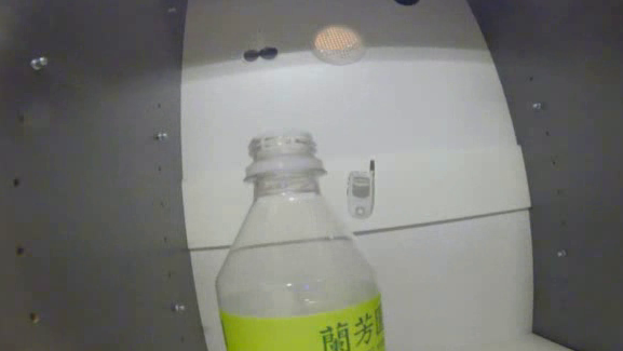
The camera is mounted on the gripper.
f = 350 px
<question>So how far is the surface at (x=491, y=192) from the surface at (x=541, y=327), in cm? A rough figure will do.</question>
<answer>approx 19 cm</answer>
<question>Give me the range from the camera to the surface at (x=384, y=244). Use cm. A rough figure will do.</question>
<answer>About 34 cm from the camera.</answer>
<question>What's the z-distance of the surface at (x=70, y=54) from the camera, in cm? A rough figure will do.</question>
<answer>It's roughly 16 cm from the lens.</answer>
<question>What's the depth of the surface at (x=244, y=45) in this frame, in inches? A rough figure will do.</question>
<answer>About 15 in.</answer>
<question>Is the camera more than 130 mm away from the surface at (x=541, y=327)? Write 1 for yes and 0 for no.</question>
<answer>1</answer>
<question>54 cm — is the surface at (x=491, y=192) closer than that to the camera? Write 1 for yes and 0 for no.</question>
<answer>1</answer>
